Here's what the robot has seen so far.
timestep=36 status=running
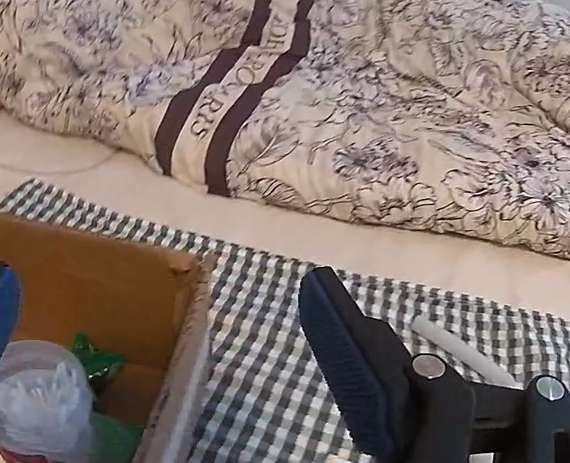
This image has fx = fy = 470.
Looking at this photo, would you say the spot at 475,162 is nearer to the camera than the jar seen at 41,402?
no
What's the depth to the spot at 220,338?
Estimated at 44.7 centimetres.
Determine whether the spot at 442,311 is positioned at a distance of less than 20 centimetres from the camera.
no
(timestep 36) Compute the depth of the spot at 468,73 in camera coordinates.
Looks like 77.7 centimetres.
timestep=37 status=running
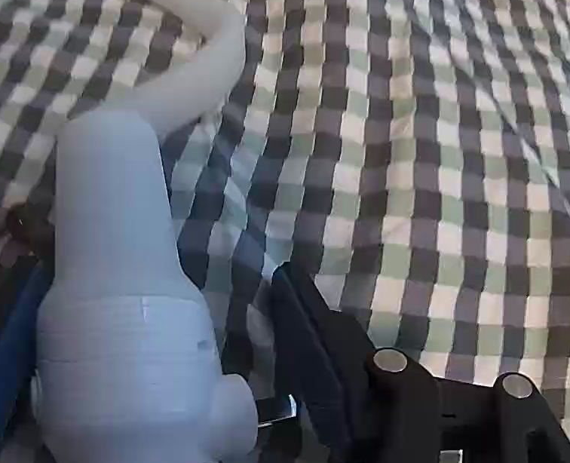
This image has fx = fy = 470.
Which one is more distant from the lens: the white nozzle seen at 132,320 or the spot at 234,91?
the spot at 234,91
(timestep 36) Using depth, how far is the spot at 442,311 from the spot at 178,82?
Best guess: 53.1 centimetres.
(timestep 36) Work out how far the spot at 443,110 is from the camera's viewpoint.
Around 73.2 centimetres.
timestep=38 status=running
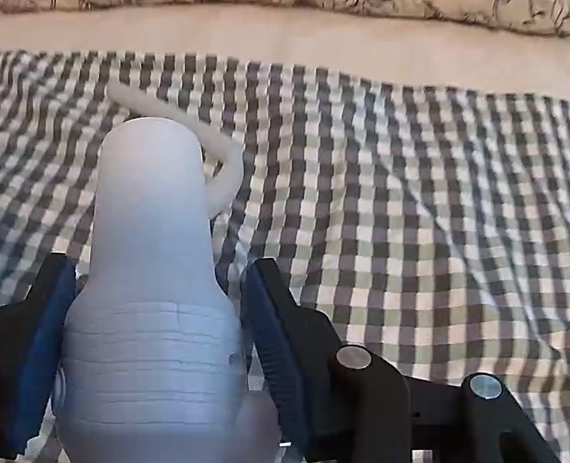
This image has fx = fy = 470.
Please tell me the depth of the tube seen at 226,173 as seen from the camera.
The depth is 29.0 centimetres.
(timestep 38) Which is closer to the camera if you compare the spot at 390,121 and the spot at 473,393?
The spot at 473,393 sits closer.
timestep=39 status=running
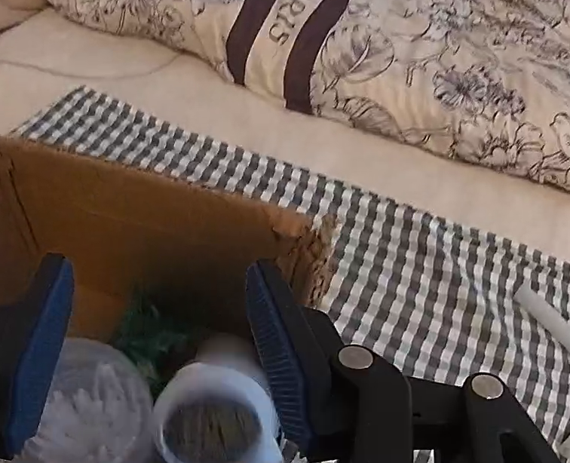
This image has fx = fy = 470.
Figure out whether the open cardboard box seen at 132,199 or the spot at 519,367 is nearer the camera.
The open cardboard box seen at 132,199 is the nearer one.
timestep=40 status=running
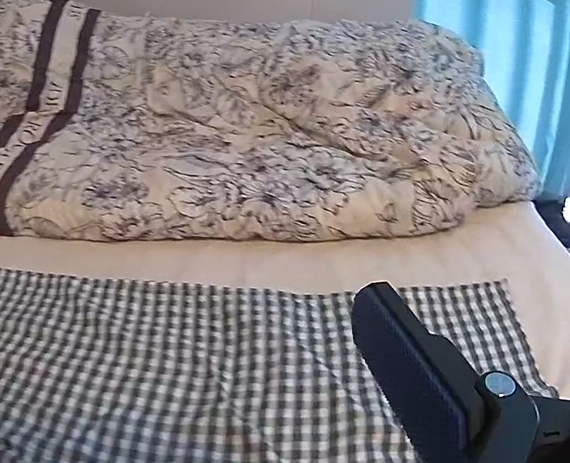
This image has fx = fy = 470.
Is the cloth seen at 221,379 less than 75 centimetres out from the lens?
yes
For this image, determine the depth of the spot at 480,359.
The camera is 53.0 centimetres from the spot at 480,359.
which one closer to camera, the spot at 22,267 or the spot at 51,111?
That would be the spot at 22,267.
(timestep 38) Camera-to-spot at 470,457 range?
Depth: 6.6 centimetres.
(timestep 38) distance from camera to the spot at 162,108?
Estimated at 32.5 centimetres.
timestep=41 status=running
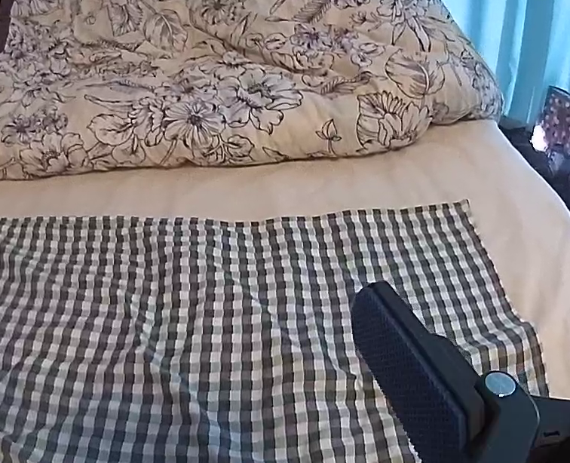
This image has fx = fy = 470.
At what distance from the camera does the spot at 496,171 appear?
That's 63.8 centimetres.
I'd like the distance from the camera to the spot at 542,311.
Depth: 45.1 centimetres.
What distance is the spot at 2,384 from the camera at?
That's 36.8 centimetres.
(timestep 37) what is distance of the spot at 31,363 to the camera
Approximately 8.9 centimetres.
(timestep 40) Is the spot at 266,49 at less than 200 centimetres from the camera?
yes
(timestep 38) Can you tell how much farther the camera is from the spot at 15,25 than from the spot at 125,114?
My estimate is 9.4 centimetres.
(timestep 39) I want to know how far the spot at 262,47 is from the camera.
54.6 centimetres from the camera.
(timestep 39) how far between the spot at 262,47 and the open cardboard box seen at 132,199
Somewhere around 36.0 centimetres.
